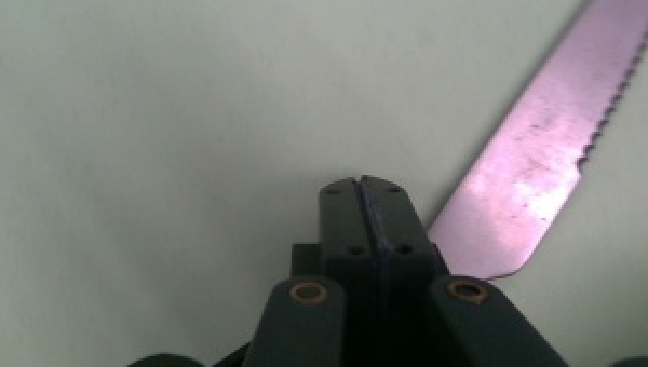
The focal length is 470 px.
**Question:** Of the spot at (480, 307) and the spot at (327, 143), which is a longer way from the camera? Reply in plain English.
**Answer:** The spot at (327, 143), it's more distant.

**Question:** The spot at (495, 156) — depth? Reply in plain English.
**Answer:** 11 centimetres, roughly.

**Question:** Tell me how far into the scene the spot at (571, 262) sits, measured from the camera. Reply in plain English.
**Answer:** Around 10 centimetres.

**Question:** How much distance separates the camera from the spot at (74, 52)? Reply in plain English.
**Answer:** That's 12 centimetres.

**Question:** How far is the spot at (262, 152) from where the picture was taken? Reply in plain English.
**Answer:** The camera is 11 centimetres from the spot at (262, 152).

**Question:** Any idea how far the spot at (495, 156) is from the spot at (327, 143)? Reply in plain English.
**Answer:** Just about 4 centimetres.

